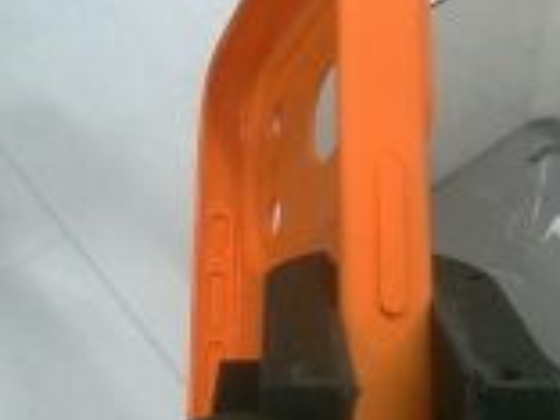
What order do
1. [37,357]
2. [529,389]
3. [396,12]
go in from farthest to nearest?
1. [37,357]
2. [396,12]
3. [529,389]

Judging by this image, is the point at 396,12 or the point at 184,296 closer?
the point at 396,12

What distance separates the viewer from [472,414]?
0.236 ft

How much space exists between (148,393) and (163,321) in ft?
0.11

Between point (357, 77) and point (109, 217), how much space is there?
27.1 cm

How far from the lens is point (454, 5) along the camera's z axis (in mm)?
284

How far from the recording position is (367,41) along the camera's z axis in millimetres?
104

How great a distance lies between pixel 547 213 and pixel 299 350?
0.926 ft

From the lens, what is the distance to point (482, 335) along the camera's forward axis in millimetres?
81

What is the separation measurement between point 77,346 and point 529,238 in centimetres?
19.3

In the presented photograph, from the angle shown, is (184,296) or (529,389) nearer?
(529,389)

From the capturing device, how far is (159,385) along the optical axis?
30.0 cm

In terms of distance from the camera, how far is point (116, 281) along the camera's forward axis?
0.33 m

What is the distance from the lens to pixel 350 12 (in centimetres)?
10.5

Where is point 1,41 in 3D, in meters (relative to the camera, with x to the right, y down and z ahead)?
(-0.154, -0.093, 0.447)

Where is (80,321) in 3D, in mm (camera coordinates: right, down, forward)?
(-82, 46, 322)

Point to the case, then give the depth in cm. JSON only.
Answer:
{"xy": [353, 192], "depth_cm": 9.4}

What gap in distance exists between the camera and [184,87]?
1.352 ft
